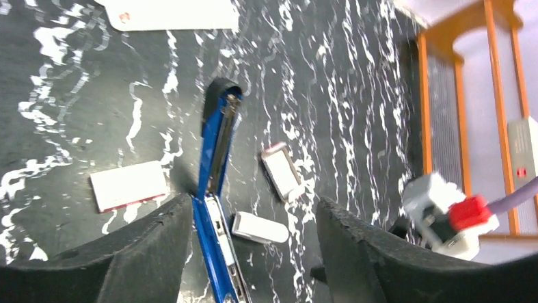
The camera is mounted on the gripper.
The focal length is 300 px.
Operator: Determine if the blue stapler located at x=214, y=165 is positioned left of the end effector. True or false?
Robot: True.
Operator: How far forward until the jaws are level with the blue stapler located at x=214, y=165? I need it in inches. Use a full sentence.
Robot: Only counting the approach direction, the blue stapler located at x=214, y=165 is forward of the fingertip plane by 4.5 in.
